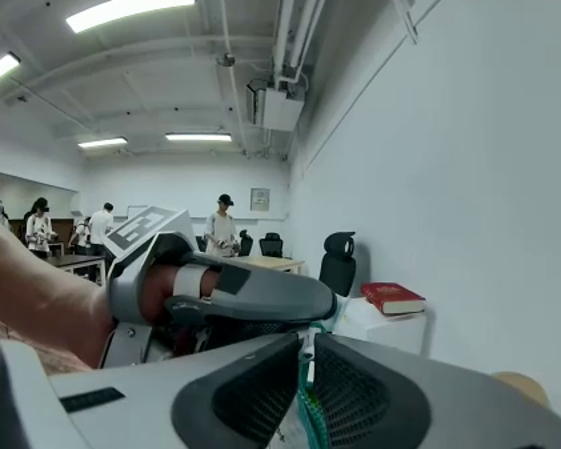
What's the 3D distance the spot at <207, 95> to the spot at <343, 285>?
3.88 m
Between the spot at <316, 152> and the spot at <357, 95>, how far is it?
1.27 m
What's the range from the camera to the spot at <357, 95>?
1.32 m
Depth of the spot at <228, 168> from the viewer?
5.19 m
